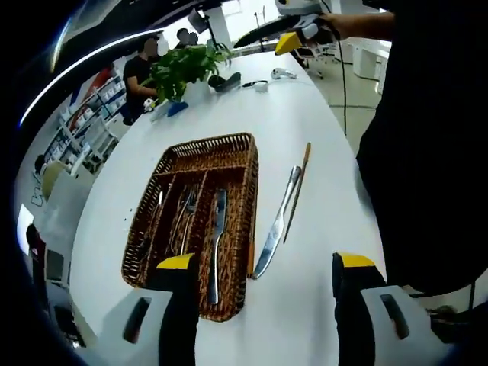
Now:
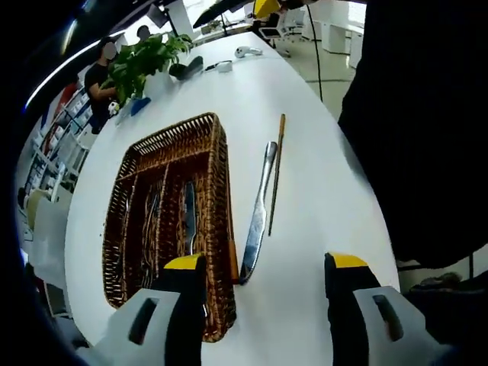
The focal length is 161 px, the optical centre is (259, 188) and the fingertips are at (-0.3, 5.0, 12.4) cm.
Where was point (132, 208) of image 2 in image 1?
[166, 202]
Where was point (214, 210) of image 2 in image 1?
[243, 215]
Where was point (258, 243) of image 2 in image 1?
[273, 248]
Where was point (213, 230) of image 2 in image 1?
[240, 230]
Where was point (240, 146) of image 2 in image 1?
[269, 166]
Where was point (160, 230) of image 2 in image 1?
[193, 224]
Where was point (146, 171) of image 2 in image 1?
[185, 173]
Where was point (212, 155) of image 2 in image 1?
[247, 171]
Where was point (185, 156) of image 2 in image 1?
[223, 167]
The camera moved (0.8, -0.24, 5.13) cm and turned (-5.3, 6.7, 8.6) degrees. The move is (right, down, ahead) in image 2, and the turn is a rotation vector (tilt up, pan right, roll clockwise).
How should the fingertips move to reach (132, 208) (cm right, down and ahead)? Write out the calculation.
In image 1: (166, 202)
Lens distortion: too large to triangulate
Depth by eye ≈ 21.8 cm
Right of the camera ≈ -22.6 cm
Down from the camera ≈ 3.6 cm
From the fingertips = (right, down, depth) - fingertips = (-22.6, 3.6, 21.8) - (-0.3, 5.0, 12.4) = (-22.3, -1.4, 9.4) cm
Would the fingertips close on that exact spot? no
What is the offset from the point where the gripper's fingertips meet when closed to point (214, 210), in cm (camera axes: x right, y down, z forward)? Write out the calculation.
In image 1: (243, 215)
Lens distortion: too large to triangulate
Depth by eye ≈ 19.2 cm
Right of the camera ≈ -5.5 cm
Down from the camera ≈ 2.7 cm
From the fingertips = (right, down, depth) - fingertips = (-5.5, 2.7, 19.2) - (-0.3, 5.0, 12.4) = (-5.2, -2.3, 6.8) cm
Would the fingertips close on that exact spot? no
